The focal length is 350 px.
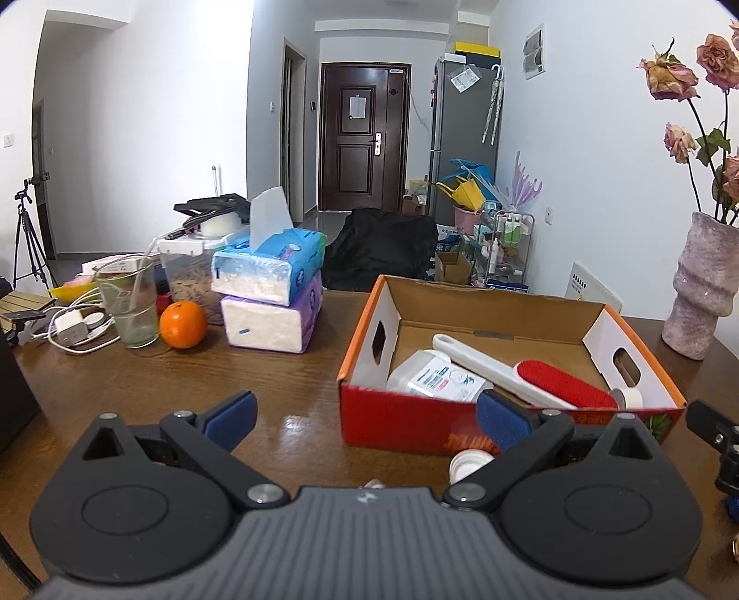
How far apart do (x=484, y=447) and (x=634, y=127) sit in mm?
1249

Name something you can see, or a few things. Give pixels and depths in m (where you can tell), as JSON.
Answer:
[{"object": "lint brush", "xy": [522, 374], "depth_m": 0.327}, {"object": "brown wooden worktop", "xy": [139, 379], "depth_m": 0.332}, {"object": "white tape roll", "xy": [626, 397], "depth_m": 0.266}, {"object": "small white cap", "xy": [469, 464]}, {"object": "white plastic bottle", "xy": [434, 381], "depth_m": 0.295}]

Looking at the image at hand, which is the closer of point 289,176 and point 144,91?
point 144,91

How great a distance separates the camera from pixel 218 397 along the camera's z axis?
32.4 cm

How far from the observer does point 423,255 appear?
1.568 m

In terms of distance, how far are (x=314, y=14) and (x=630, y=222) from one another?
4.168 m

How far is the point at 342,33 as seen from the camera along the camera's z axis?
341.7 cm

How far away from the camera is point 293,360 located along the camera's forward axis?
1.280 feet

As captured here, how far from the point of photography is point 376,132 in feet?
13.404

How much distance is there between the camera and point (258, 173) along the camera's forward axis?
2641 millimetres

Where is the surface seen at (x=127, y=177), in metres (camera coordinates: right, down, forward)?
(-2.178, -1.191, 2.409)

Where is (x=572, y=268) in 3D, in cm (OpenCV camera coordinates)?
(92.6, -18.1, 136.9)

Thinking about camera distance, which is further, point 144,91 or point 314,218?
point 314,218

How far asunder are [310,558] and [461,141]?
3005 mm

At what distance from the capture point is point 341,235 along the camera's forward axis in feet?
5.547

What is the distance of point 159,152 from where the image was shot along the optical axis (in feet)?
7.557

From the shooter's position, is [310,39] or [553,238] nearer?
[553,238]

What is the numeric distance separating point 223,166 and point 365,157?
2.353 m
